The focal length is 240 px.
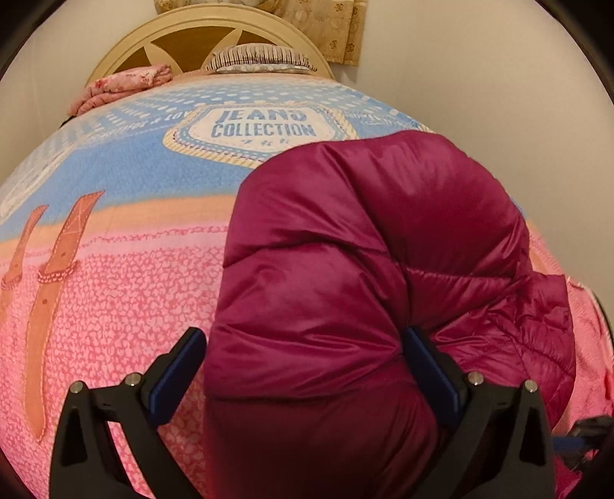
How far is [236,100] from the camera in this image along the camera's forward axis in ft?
1.59

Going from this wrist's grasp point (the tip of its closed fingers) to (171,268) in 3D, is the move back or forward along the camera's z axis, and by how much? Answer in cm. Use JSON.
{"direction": "forward", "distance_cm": 3.8}

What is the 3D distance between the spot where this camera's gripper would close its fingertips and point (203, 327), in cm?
6.7

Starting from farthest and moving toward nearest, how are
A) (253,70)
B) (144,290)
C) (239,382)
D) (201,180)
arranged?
1. (253,70)
2. (201,180)
3. (144,290)
4. (239,382)

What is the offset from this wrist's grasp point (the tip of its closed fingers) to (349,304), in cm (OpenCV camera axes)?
(2.4, -1.4, -2.2)

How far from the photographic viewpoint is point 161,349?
12.8cm

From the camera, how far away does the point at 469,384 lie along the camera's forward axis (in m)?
0.06

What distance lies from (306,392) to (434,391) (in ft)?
0.18

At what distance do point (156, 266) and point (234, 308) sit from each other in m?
0.10

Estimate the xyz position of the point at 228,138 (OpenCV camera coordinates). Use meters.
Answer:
(-0.114, -0.196, 0.329)

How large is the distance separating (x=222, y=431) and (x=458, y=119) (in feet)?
5.64

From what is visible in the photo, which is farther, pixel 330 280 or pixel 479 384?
pixel 330 280

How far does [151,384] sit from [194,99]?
27.46 inches

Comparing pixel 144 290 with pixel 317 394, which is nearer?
pixel 317 394

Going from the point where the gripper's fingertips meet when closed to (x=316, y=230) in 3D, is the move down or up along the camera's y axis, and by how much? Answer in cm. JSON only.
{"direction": "up", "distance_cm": 5.0}

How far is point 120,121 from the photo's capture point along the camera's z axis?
16.04 inches

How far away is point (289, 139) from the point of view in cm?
34.3

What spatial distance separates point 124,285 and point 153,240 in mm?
51

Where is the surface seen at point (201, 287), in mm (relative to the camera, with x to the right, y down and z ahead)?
(-73, 20, 163)

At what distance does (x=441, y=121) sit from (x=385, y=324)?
5.553 ft

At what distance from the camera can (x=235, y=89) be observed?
580 mm

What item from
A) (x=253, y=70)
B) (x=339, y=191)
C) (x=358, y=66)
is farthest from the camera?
(x=358, y=66)

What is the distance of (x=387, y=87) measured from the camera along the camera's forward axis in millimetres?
1293

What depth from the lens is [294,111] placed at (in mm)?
454

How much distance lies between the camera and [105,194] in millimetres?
219

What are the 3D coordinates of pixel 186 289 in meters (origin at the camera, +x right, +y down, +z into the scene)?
(-0.084, 0.022, 0.160)

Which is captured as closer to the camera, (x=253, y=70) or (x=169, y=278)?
(x=169, y=278)
